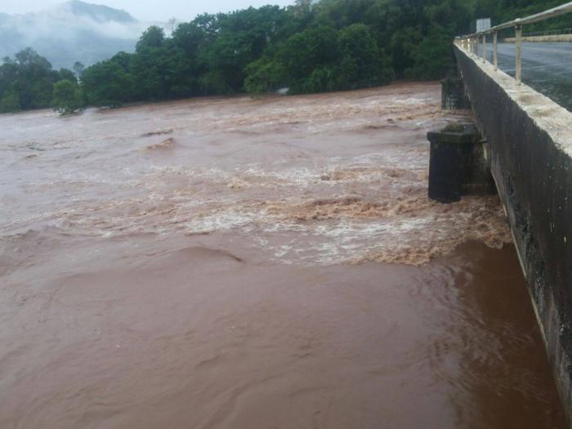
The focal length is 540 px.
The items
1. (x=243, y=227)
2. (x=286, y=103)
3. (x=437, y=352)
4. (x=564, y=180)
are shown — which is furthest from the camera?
(x=286, y=103)

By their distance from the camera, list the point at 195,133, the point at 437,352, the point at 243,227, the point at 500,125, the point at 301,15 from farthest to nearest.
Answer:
the point at 301,15
the point at 195,133
the point at 243,227
the point at 500,125
the point at 437,352

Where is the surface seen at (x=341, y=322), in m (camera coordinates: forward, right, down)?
(5.81, 0.59, 1.16)

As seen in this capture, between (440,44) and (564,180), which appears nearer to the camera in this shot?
(564,180)

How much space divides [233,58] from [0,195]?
29.4m

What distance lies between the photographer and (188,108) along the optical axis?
1377 inches

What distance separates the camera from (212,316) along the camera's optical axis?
20.3ft

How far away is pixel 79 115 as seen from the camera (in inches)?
1508

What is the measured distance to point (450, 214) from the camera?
29.1ft

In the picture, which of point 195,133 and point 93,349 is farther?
point 195,133

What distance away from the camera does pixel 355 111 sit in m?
23.4

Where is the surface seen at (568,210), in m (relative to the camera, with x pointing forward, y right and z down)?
(2.89, 1.50, -0.02)

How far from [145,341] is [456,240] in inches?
178

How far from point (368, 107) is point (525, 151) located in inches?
811

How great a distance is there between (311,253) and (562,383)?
4561 millimetres

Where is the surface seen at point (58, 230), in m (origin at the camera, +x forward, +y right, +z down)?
(10.19, -4.28, 0.29)

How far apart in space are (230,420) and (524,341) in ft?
9.33

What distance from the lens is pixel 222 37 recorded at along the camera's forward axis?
42500 mm

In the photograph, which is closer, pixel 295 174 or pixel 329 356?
pixel 329 356

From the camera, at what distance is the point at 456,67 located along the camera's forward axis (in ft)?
109

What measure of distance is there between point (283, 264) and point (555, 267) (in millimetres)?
4477

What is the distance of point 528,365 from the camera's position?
4.77m

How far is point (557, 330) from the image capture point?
341 centimetres
